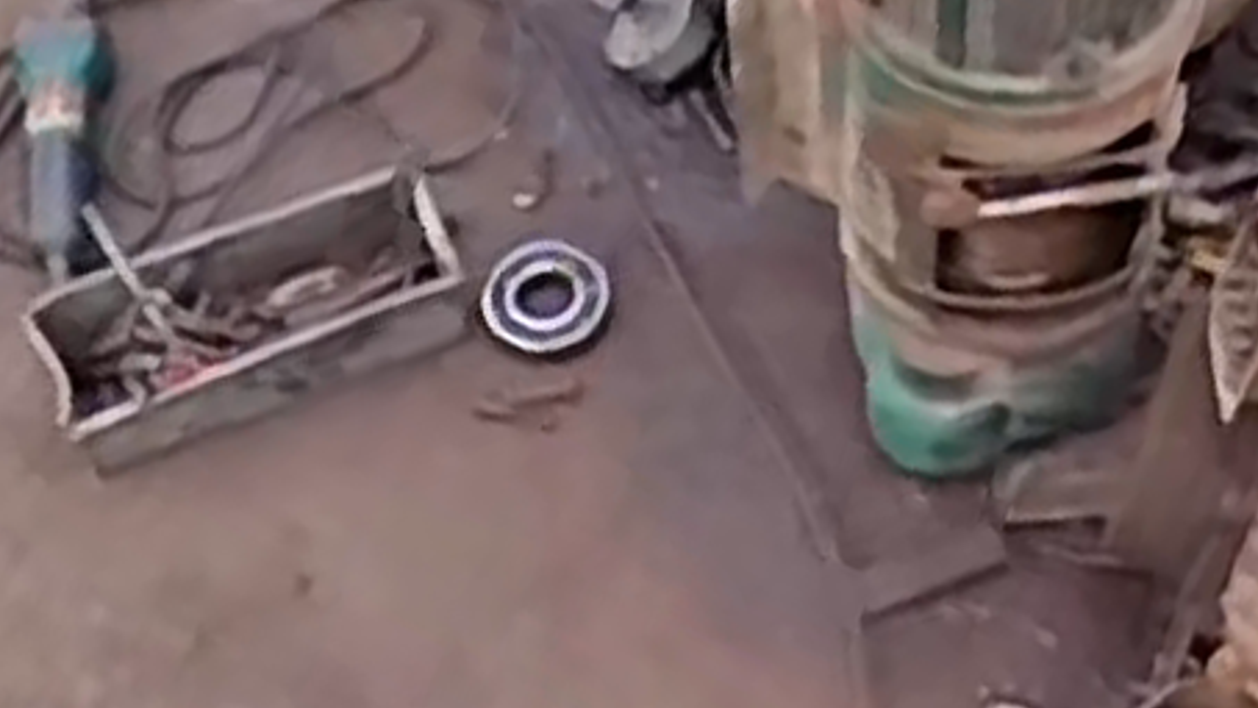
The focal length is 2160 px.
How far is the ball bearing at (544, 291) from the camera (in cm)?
169.5
